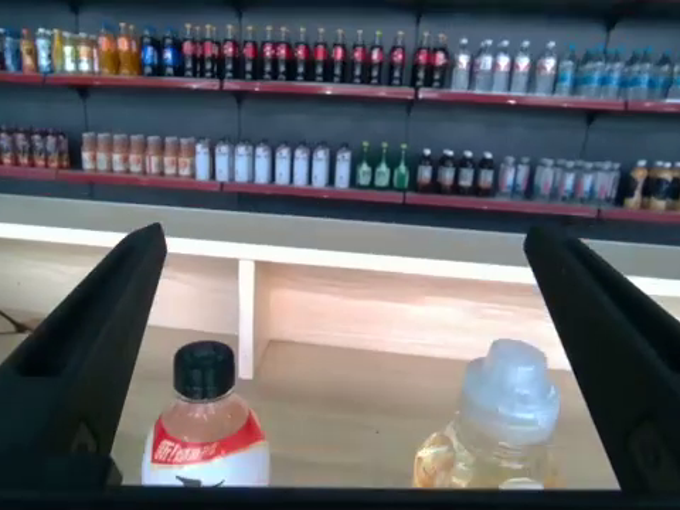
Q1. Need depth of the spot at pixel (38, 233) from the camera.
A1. ~50.9 centimetres

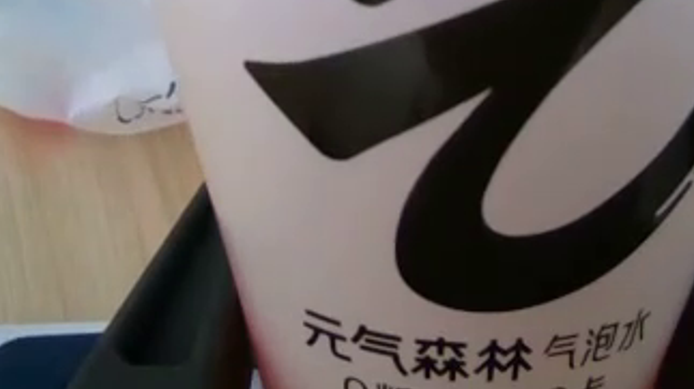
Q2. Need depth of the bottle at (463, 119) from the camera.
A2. ~5.9 centimetres

